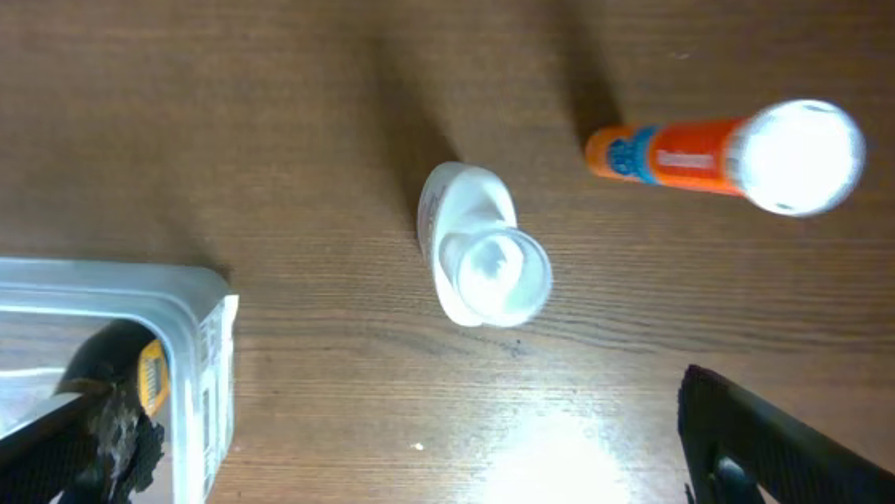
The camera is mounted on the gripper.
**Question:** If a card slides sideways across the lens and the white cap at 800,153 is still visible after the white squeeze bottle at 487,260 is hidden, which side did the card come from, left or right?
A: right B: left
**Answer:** B

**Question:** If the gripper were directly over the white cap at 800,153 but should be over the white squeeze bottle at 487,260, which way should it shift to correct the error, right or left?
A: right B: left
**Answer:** B

